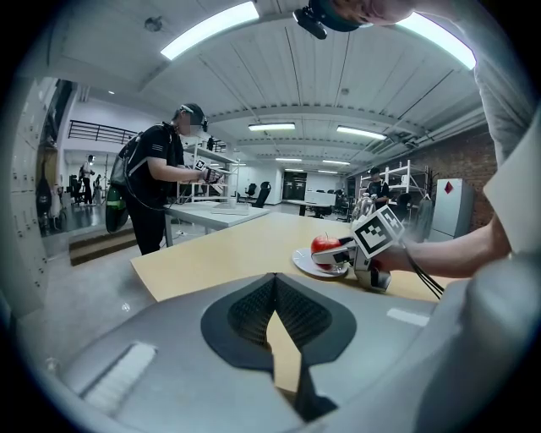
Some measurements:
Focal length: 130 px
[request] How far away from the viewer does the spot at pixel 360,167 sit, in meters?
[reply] approx. 4.493m
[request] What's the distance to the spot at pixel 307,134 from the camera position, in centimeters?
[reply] approx. 372.4cm
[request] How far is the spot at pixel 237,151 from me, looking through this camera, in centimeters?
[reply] approx. 534.1cm
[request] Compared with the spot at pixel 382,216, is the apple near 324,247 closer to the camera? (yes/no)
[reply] no
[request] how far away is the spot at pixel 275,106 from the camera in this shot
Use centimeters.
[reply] approx. 240.0cm
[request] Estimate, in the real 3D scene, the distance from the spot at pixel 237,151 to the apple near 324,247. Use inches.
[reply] approx. 237.9in
